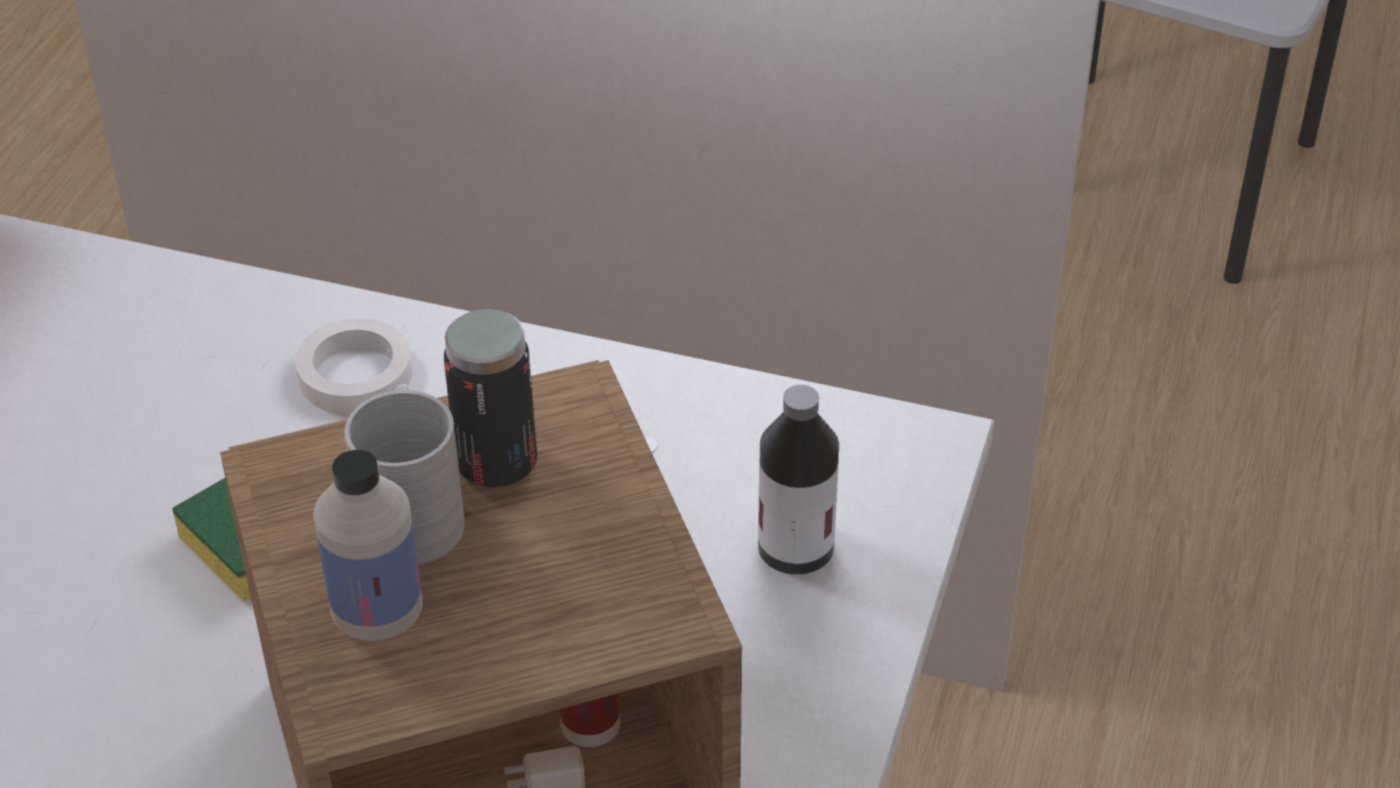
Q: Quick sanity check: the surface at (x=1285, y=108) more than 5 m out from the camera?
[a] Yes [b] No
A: b
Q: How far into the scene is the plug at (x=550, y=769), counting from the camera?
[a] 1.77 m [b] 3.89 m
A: a
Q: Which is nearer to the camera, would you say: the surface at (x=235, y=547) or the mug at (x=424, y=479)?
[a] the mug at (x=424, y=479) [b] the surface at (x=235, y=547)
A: a
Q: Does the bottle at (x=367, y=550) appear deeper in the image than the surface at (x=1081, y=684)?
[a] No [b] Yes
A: a
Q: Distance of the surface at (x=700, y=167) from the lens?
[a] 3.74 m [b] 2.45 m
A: b
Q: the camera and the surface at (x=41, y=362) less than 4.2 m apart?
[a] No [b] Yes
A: b
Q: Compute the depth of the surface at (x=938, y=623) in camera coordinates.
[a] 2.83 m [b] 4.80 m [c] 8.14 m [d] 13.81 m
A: a
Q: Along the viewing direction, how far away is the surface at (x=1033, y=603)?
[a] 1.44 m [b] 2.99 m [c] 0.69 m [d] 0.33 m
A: b
